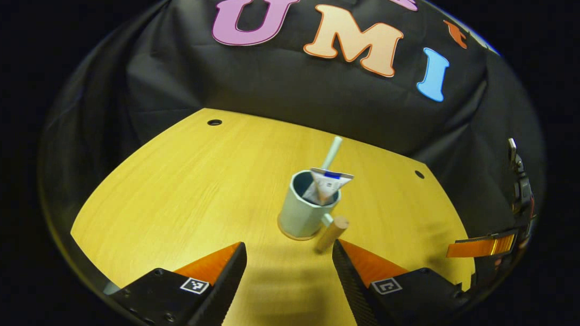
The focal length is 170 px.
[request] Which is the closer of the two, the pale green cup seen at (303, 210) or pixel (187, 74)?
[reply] The pale green cup seen at (303, 210).
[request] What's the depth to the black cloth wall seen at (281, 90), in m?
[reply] 0.577 m.
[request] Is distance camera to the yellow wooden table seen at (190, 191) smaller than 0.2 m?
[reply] Nope.
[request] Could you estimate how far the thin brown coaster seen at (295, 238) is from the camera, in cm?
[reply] 26.9 cm.
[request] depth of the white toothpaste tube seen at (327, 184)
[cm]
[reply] 18.2 cm.
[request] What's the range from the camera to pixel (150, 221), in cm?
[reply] 21.7 cm.
